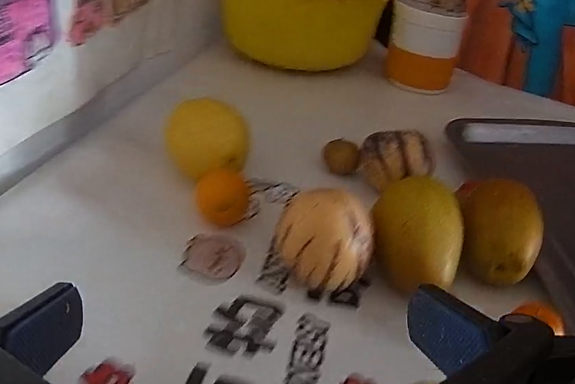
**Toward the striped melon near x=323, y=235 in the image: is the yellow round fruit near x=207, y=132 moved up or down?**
down

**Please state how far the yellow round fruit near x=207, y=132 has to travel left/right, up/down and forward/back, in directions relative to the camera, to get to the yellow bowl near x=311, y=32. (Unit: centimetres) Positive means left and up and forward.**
(-8.8, +10.9, +17.4)

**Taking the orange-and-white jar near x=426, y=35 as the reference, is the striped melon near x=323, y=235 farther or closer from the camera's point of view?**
closer

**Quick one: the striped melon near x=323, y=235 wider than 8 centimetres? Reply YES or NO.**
NO

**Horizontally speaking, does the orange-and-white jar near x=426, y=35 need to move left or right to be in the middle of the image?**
left

